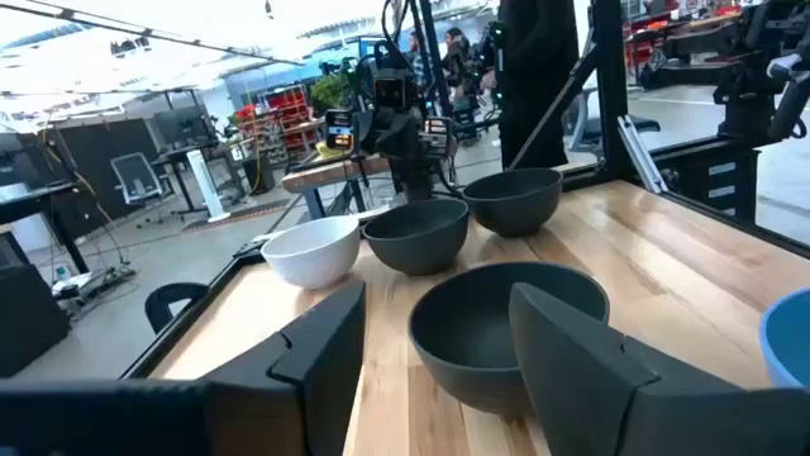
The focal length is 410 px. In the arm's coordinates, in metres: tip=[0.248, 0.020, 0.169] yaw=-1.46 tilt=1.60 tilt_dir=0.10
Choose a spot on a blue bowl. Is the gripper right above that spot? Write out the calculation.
Blue bowl: at (786, 321)
Where the gripper would land: below the picture
Gap right in the picture ~ 0.197 m
Gap up in the picture ~ 0.124 m
Picture right, in the arm's axes = (cos(yaw), sin(yaw)) = (cos(-1.46), sin(-1.46)) = (0.111, -0.994)
Picture up, in the arm's axes = (-sin(yaw), cos(yaw)) = (0.994, 0.111)
Move = gap right * picture right + gap up * picture up = 0.197 * (0.111, -0.994) + 0.124 * (0.994, 0.111) = (0.145, -0.182) m
Target = tip + move = (0.248, 0.020) + (0.145, -0.182) = (0.393, -0.162) m
Length of the move = sqrt(0.145**2 + (-0.182)**2) = 0.233 m
Lined up (within 0.02 m)? 0.233 >= 0.02, so no
